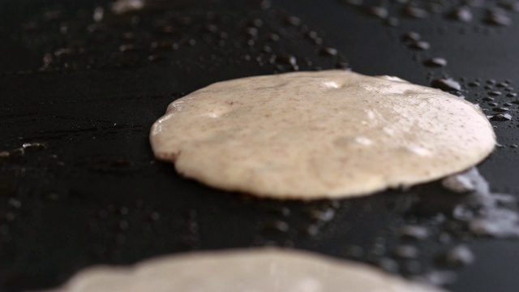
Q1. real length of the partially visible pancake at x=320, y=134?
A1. 0.108 meters

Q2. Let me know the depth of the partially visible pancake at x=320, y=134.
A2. 0.304 meters

